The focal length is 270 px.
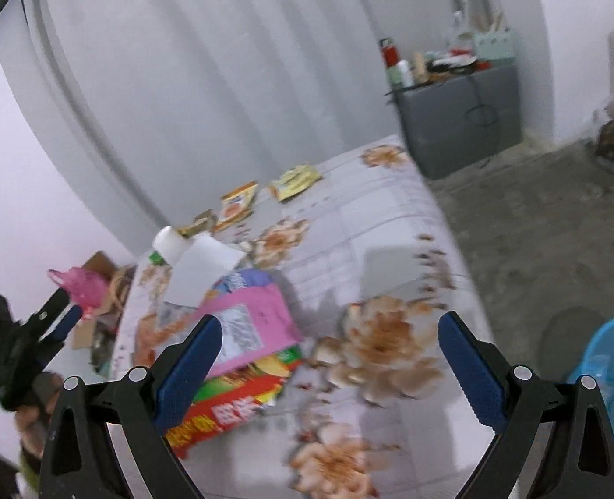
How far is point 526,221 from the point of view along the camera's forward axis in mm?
668

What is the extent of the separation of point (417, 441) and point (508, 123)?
1.234 metres

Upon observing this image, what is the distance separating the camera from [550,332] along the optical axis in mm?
446

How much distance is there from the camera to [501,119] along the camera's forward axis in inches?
31.82

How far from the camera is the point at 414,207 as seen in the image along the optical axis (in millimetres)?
316

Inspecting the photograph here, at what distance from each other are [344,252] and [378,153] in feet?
0.711

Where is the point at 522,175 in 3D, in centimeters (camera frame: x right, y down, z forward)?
(84.2, -29.1, 78.0)

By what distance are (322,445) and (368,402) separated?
52 millimetres

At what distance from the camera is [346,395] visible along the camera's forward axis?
0.194 meters

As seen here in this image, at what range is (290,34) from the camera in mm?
725

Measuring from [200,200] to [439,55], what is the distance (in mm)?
1253

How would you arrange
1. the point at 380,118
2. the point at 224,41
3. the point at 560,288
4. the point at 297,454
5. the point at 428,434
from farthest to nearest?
the point at 380,118 → the point at 224,41 → the point at 560,288 → the point at 297,454 → the point at 428,434

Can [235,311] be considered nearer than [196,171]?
Yes

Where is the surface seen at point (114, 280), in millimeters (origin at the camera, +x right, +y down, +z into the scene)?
(-927, 152, 1048)

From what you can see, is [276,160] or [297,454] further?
[276,160]

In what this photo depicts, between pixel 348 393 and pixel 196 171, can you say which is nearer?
pixel 348 393

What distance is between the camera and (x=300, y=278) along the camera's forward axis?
1.003 feet

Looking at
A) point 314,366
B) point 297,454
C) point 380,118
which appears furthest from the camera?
point 380,118

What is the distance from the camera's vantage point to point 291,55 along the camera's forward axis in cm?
78.2

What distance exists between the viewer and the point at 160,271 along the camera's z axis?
49.5 centimetres

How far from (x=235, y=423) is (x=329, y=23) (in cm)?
108.2

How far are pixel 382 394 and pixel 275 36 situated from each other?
1.032 m

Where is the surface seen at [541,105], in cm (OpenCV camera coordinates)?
(99.7, -62.8, 70.0)
